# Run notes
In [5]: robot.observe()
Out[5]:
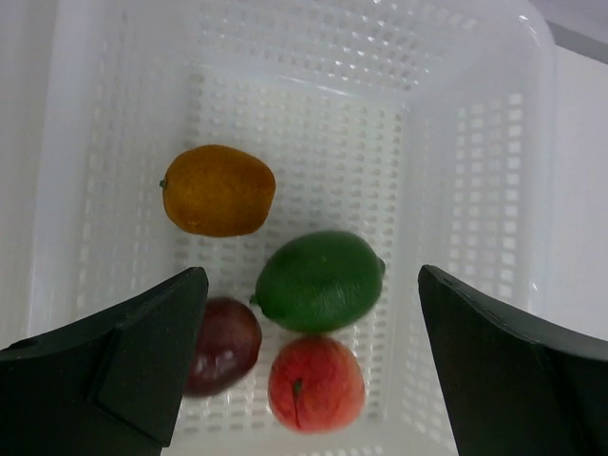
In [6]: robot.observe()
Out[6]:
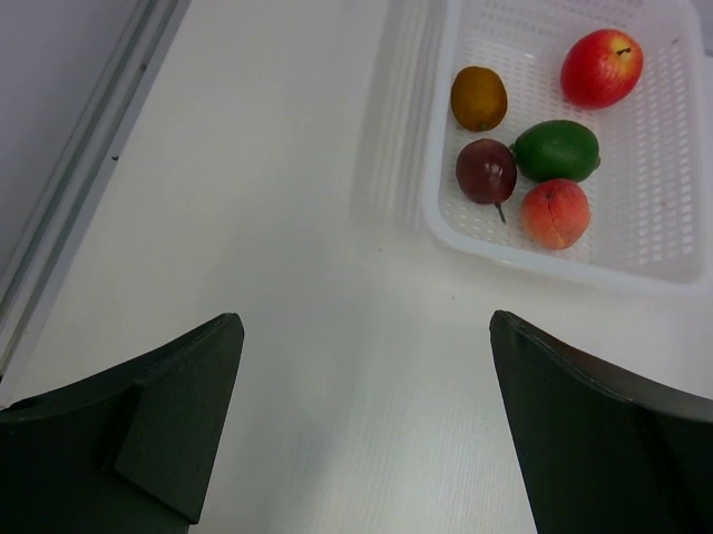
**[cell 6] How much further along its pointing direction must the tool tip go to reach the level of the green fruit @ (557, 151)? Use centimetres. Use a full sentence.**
The approach-axis offset between the TCP and the green fruit @ (557, 151) is 28.1 cm.

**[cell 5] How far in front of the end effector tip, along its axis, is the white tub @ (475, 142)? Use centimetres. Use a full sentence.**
Along the tool axis, the white tub @ (475, 142) sits beyond the tool tip by 13.4 cm.

